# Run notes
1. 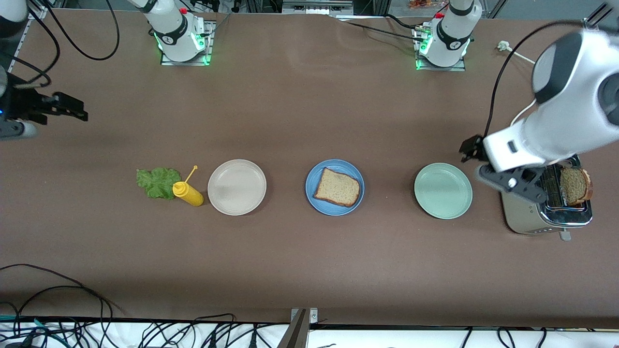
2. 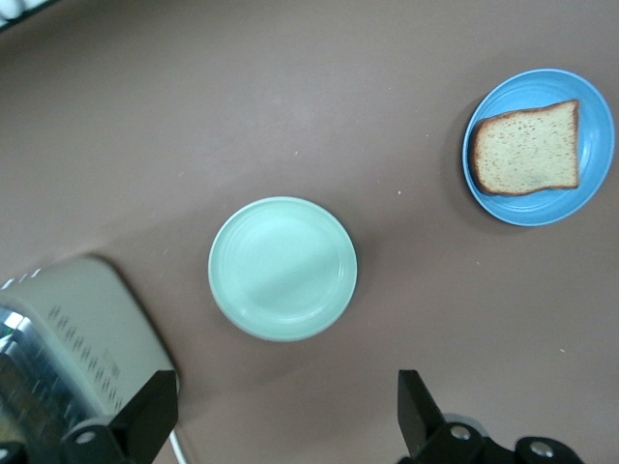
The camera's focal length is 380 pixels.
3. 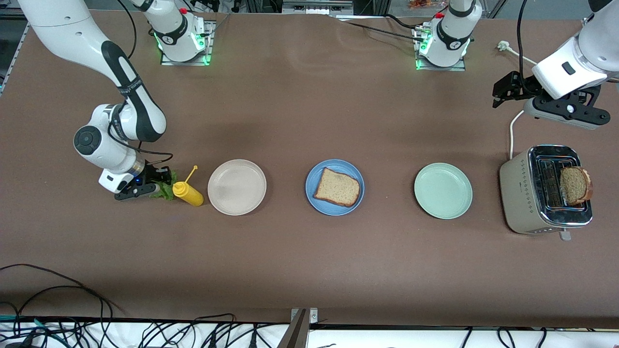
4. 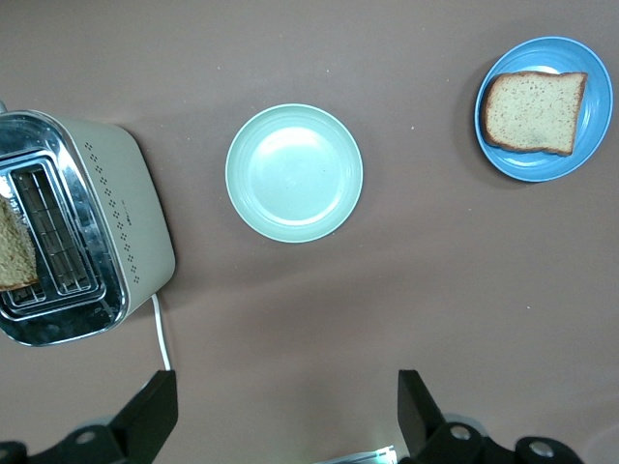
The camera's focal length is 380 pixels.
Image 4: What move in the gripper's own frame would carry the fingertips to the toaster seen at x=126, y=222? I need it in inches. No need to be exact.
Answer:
8 to the left, 2 up, 11 forward
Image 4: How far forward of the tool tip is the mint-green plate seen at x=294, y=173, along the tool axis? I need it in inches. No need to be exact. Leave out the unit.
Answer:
16
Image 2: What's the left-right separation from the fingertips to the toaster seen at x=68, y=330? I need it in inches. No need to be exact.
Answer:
9 to the left
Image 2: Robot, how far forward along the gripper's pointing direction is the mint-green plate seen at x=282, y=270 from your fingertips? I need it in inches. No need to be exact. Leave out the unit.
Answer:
14
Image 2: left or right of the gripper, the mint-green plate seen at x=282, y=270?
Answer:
left
